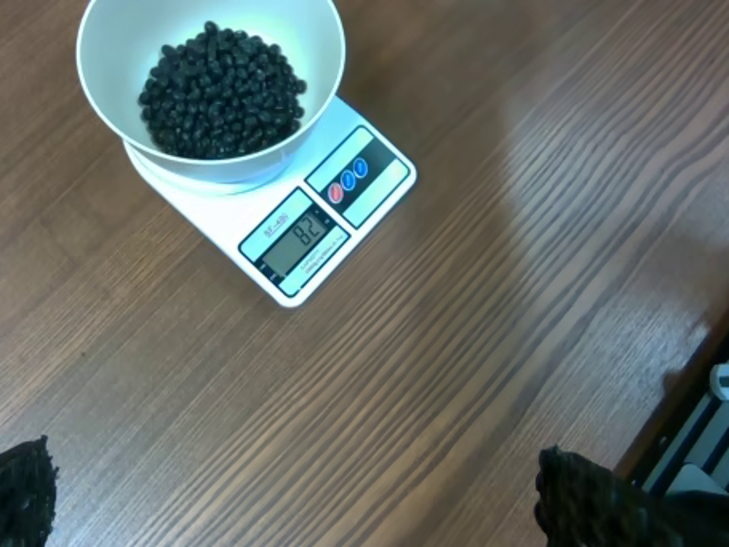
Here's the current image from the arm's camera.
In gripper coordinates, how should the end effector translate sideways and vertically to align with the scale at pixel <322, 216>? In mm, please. 11 millimeters right and 49 millimeters down
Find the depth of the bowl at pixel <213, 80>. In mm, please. 372 millimeters
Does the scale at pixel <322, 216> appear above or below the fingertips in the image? above
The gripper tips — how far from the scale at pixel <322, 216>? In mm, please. 304 millimeters
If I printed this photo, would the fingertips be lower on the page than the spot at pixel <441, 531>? no
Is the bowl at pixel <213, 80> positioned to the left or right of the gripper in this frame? left
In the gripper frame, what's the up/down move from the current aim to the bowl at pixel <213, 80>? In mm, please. 43 millimeters up
